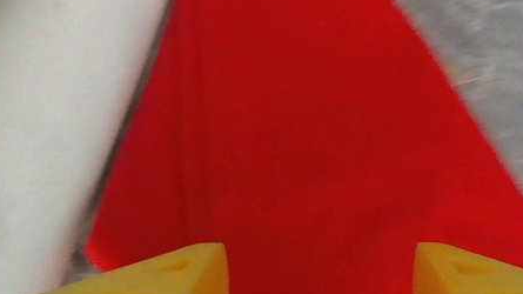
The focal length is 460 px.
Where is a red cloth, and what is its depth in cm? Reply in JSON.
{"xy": [303, 135], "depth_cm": 11.3}
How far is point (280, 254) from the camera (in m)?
0.110
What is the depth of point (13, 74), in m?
0.096
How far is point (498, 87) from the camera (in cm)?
12.6
